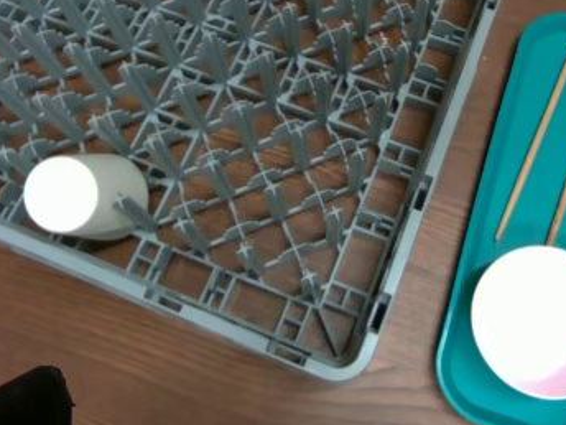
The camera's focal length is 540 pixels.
Input: Determine whether the white cup at 74,183 is narrower than 4.9 inches.
a) Yes
b) No
Output: a
Input: In this picture, how far from the camera is the white cup at 74,183?
a) 28.0 inches
b) 15.4 inches
Output: b
Input: Sanity check: how long is the white cup at 74,183 really?
a) 5.8 inches
b) 3.8 inches
Output: b
